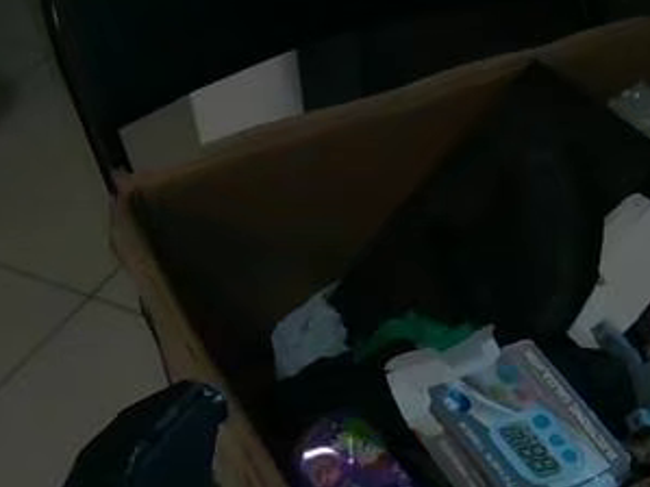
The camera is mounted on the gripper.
The real-world distance between the purple wrapper seen at (368,481) and the white packet seen at (520,438) is approximately 72 millimetres.
Between the spot at pixel (614,266) and the white packet seen at (520,438), the one closer to the camera is the white packet seen at (520,438).
In the real scene, the spot at pixel (475,129) and the spot at pixel (372,251) are separated by 110 millimetres, point to point.
The purple wrapper seen at (368,481) sits 400 millimetres from the camera.
Comparing the spot at pixel (348,283) and the spot at pixel (194,472), the more distant object is the spot at pixel (348,283).
